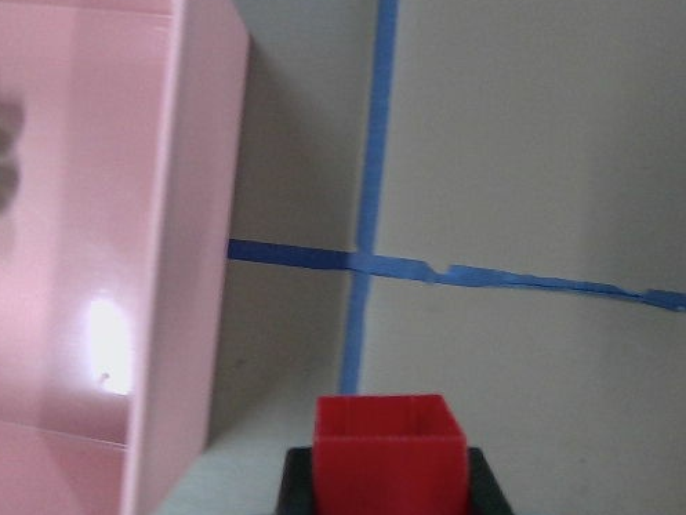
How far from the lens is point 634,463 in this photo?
29.7 cm

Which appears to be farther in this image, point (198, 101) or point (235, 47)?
point (235, 47)

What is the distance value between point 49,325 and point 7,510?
0.340ft

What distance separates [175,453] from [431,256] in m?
0.145

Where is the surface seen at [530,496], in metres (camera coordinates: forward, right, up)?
(0.303, 0.088, -0.113)

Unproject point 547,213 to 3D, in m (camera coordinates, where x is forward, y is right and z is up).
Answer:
(0.302, 0.096, 0.021)

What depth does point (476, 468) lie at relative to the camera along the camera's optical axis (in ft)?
0.473

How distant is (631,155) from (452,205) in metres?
0.084

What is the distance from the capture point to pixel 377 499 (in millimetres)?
130

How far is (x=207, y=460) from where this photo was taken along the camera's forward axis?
1.067 feet

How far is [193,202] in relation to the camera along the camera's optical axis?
25.8 centimetres

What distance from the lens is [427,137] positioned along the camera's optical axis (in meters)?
0.310

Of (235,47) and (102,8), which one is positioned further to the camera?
(102,8)

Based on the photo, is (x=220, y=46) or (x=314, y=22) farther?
(x=314, y=22)

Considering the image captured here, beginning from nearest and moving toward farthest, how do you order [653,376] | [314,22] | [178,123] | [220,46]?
[178,123] → [220,46] → [653,376] → [314,22]

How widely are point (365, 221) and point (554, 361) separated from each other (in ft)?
0.363

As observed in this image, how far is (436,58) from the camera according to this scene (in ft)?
1.014

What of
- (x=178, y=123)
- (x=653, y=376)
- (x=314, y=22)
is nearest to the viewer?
(x=178, y=123)

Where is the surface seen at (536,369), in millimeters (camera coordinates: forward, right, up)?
(303, 91, -53)

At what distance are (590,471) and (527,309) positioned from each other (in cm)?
8.0

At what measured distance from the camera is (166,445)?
25.1cm

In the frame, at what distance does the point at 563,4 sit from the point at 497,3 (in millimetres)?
30

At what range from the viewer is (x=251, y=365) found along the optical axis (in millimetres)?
322
